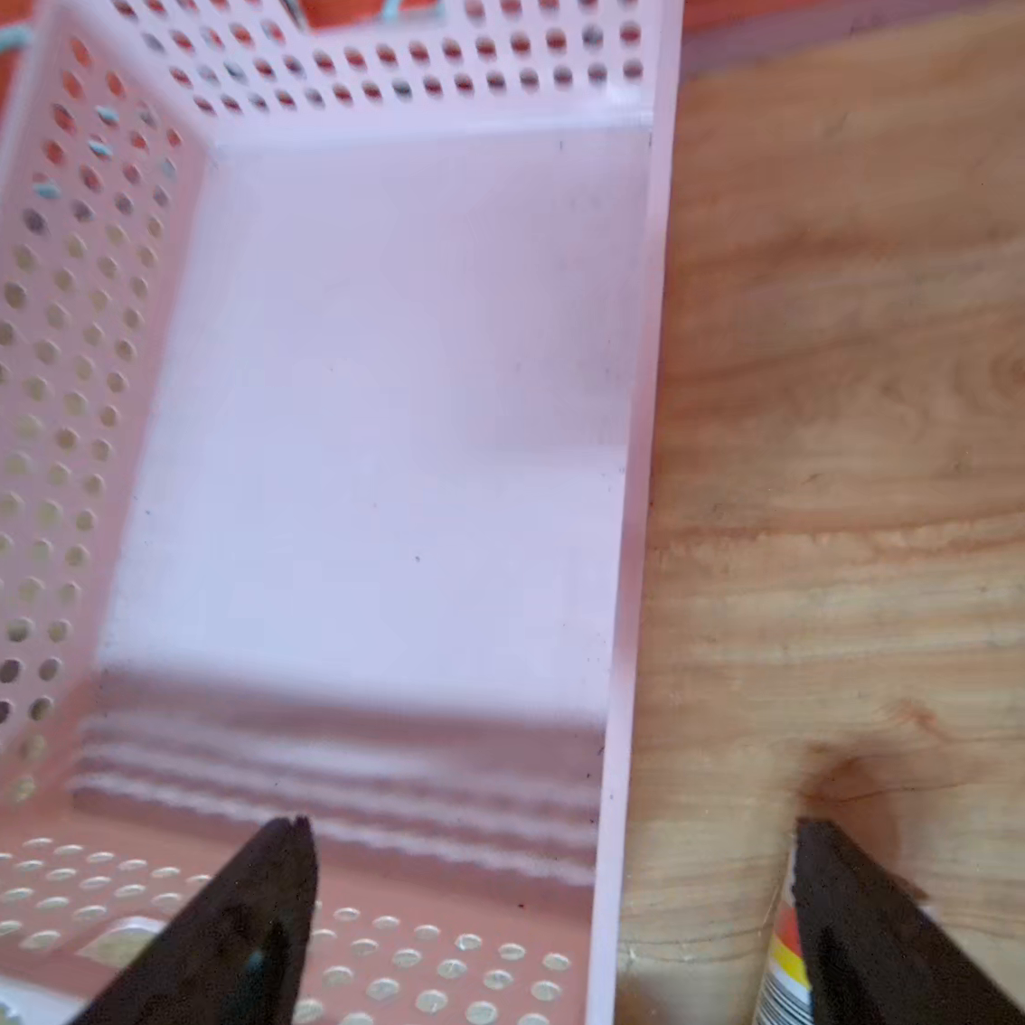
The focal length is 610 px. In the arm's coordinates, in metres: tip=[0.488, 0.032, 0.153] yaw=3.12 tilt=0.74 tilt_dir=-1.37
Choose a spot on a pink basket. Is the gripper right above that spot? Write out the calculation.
Pink basket: at (259, 571)
Where the gripper would land: (612, 796)
Error right in the picture: about -0.165 m
Error up in the picture: about 0.067 m
Picture right, in the arm's axes = (cos(yaw), sin(yaw)) = (cos(3.12), sin(3.12)) = (-1.000, 0.022)
Picture up, in the arm's axes = (-sin(yaw), cos(yaw)) = (-0.022, -1.000)
Move = error right * picture right + error up * picture up = -0.165 * (-1.000, 0.022) + 0.067 * (-0.022, -1.000) = (0.164, -0.071) m
Target = tip + move = (0.488, 0.032) + (0.164, -0.071) = (0.652, -0.039) m
Distance to move = sqrt(0.164^2 + (-0.071)^2) = 0.179 m
Lined up (within 0.02 m)? 0.179 >= 0.02, so no
